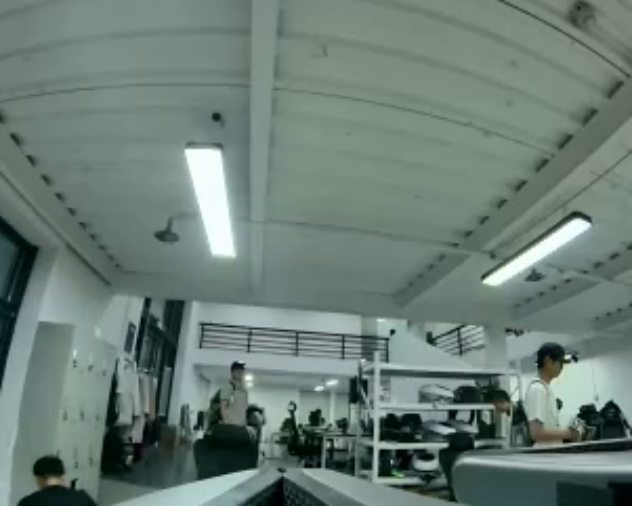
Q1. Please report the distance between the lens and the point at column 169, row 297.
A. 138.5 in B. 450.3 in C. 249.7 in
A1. A

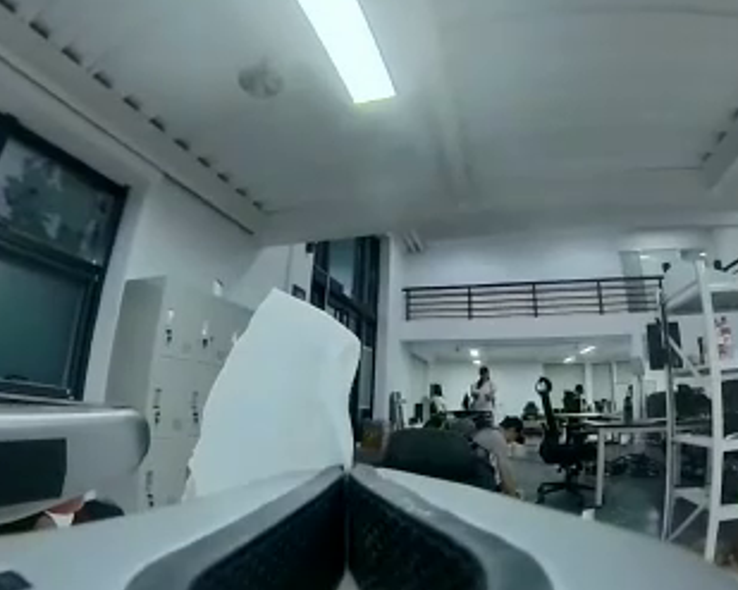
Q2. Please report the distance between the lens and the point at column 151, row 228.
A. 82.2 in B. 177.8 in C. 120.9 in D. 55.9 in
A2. A

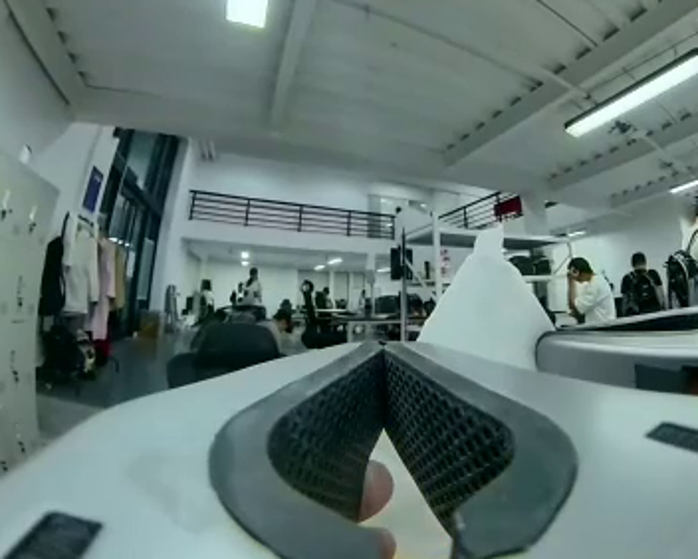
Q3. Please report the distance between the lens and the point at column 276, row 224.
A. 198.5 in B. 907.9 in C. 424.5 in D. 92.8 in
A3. A

